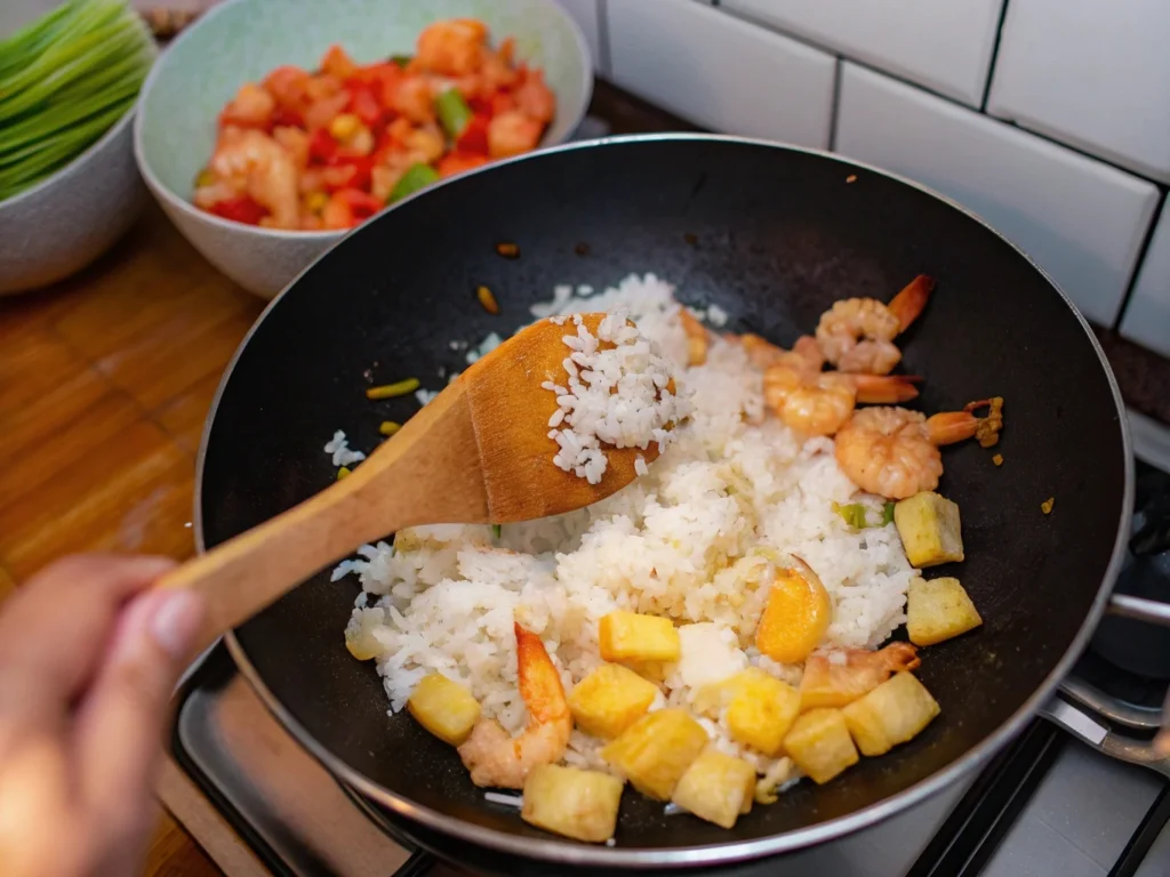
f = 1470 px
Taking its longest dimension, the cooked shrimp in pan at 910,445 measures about 57 mm.
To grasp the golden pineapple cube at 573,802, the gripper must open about 27 mm.
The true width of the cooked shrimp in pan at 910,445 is 29 mm.
